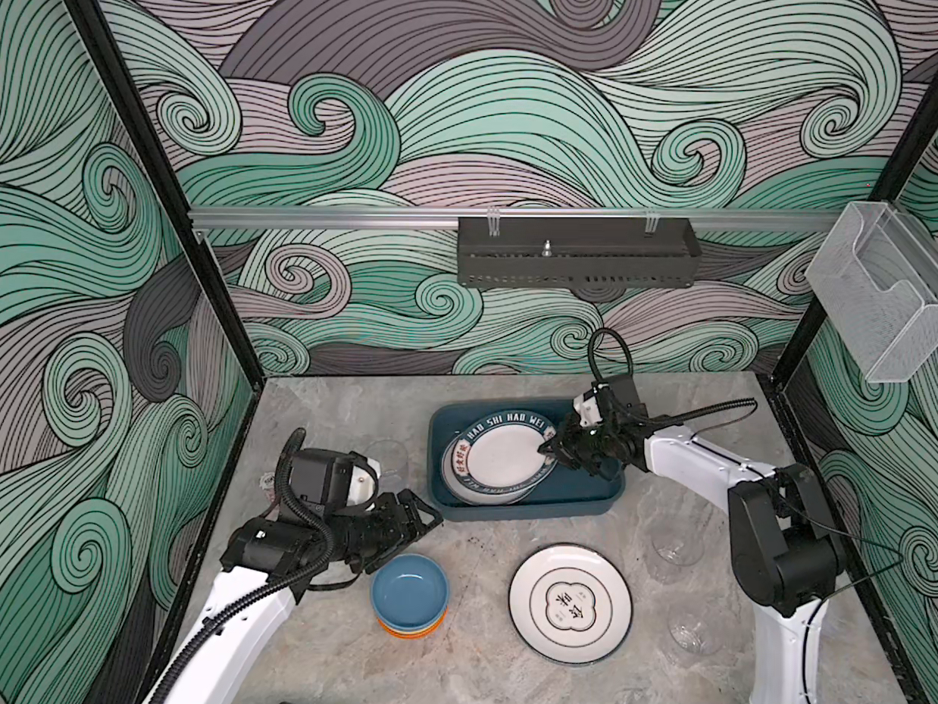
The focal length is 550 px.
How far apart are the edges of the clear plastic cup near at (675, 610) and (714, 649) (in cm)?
8.1
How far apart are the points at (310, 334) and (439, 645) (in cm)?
71.0
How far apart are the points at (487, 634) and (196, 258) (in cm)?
85.3
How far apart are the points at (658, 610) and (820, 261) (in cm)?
69.4
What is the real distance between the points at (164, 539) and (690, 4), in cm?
115.4
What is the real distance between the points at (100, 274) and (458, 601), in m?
0.73
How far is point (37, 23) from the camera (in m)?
0.69
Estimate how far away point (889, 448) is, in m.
0.96
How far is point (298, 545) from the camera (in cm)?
51.9
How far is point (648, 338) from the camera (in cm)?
122.9
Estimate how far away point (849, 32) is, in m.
0.78
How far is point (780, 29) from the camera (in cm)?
78.6
